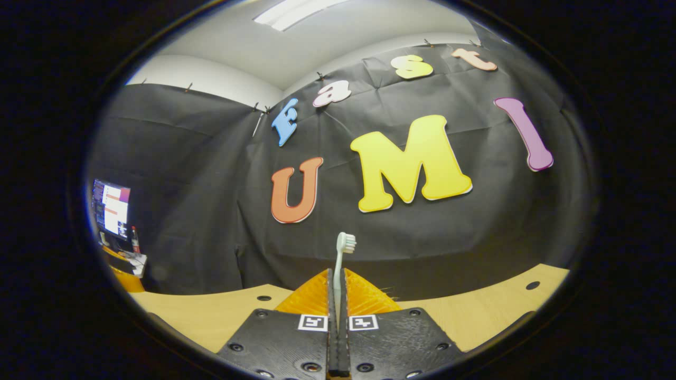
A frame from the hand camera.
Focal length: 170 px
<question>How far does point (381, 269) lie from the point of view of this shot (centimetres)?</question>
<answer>46.6</answer>
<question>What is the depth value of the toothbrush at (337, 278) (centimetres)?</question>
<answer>12.5</answer>
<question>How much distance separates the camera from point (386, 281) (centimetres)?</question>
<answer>45.0</answer>
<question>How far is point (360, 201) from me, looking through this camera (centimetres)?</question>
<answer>56.6</answer>
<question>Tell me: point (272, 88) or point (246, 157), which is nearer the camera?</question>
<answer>point (246, 157)</answer>
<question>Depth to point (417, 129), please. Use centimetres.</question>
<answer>49.9</answer>
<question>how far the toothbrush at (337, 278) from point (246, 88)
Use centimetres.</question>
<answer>199.5</answer>
